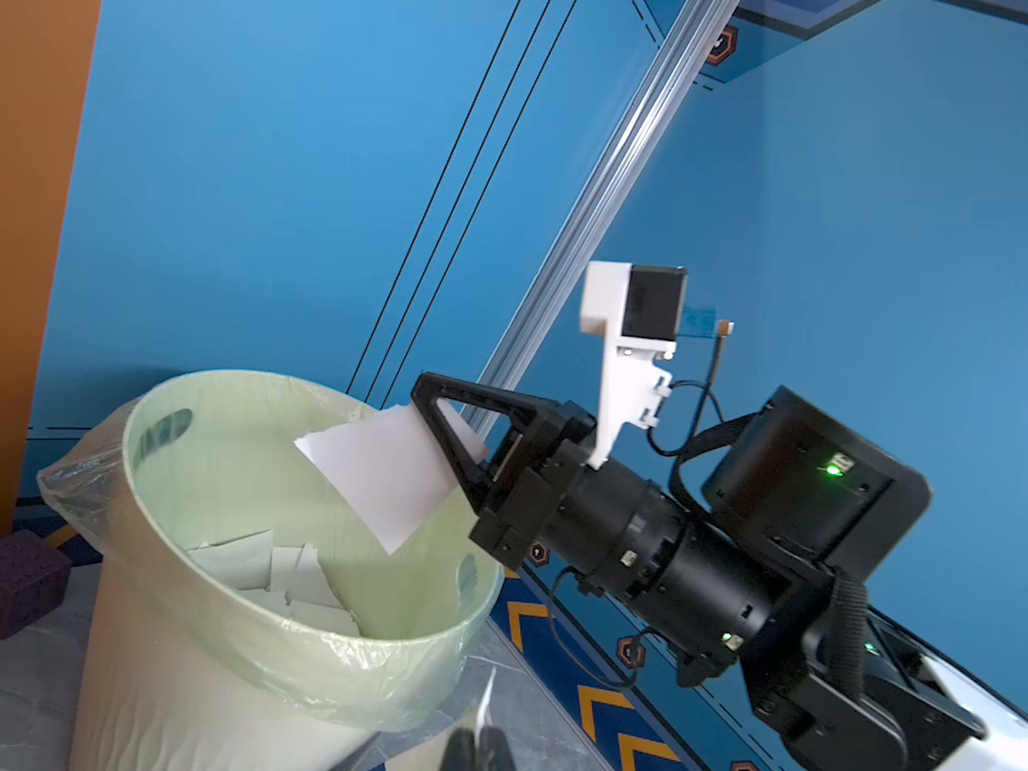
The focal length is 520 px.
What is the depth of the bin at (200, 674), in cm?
30.2
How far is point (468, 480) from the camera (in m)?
0.28
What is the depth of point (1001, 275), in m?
0.52
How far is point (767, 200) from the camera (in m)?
0.65
